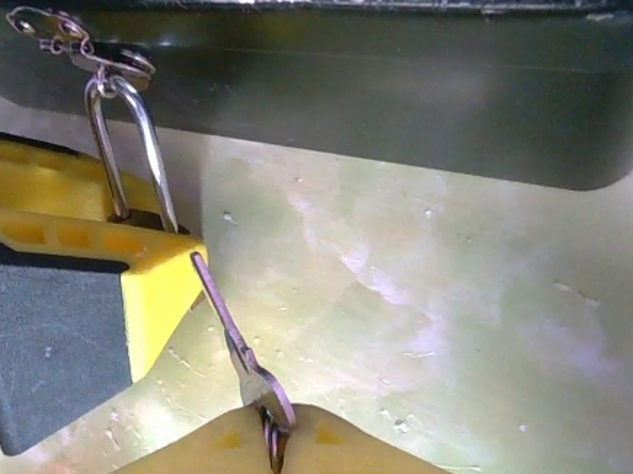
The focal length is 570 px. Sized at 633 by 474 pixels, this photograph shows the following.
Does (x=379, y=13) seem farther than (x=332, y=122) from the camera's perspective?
No

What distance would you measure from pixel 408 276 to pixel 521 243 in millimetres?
30

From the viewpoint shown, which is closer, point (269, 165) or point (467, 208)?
point (467, 208)

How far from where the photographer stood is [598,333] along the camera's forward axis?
14.1 centimetres

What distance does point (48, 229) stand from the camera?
0.428 feet

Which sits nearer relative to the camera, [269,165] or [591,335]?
[591,335]

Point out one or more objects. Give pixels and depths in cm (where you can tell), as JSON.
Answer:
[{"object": "thin dark key", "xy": [232, 333]}, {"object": "shackle", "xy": [127, 151], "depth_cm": 20.6}]

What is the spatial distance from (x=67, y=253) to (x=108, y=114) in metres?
0.096

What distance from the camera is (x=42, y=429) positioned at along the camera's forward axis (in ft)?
0.444

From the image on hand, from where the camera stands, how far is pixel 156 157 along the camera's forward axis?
0.486ft

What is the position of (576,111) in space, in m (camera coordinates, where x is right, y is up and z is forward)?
(0.046, 0.022, 0.103)

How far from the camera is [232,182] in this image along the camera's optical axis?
0.613 ft

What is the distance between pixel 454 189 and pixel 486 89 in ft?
0.195

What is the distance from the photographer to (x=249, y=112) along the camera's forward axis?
0.514 feet

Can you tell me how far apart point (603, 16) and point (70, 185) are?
14.2 centimetres

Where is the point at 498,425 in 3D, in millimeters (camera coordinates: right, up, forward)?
(44, -46, 144)

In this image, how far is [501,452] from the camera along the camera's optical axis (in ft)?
0.468

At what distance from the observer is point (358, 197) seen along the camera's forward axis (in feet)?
0.557
